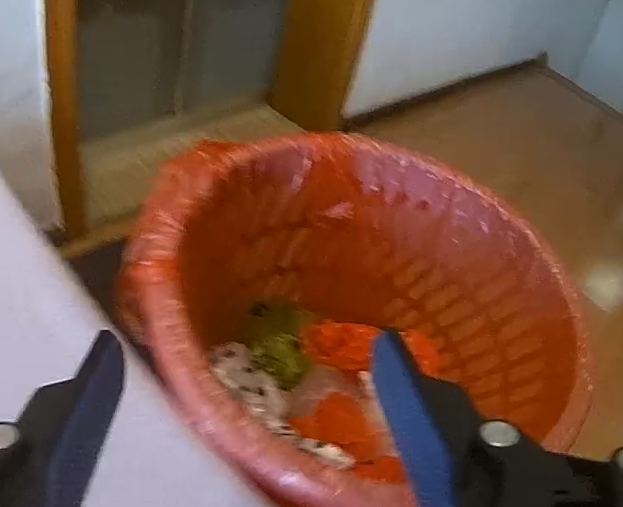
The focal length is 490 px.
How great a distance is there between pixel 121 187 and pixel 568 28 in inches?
156.70

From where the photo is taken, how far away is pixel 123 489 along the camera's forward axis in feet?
0.552

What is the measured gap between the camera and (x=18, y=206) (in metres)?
0.263

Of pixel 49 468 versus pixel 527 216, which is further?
pixel 527 216

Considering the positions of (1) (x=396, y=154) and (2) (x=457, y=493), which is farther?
(1) (x=396, y=154)

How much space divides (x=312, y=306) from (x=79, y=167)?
2.547 feet

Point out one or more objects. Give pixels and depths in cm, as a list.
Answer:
- black-spotted white bag (253, 385): 38.0 cm
- red slotted trash basket (534, 303): 33.2 cm

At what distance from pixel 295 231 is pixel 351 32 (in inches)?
49.44

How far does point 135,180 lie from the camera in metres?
1.347

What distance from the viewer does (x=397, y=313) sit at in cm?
45.6

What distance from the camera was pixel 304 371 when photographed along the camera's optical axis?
0.409 metres

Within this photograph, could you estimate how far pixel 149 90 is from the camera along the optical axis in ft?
4.525

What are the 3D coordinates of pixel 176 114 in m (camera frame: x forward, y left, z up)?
(1.528, 0.439, 0.457)

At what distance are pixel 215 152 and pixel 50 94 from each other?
2.326 feet

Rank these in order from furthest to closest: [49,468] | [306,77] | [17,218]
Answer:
[306,77] > [17,218] > [49,468]

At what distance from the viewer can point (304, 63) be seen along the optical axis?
1618 millimetres

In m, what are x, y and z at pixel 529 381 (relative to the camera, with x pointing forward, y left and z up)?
(0.313, -0.154, -0.091)

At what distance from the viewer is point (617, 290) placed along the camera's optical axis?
1538mm
